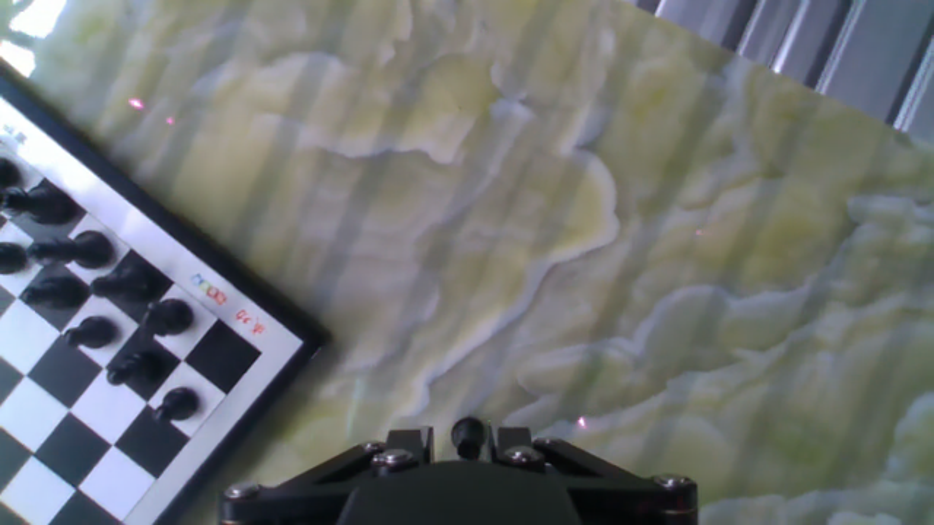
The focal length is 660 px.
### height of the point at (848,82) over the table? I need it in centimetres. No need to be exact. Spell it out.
zero centimetres

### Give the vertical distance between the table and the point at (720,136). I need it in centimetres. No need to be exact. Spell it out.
zero centimetres

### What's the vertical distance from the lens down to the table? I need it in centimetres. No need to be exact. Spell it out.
twenty-eight centimetres

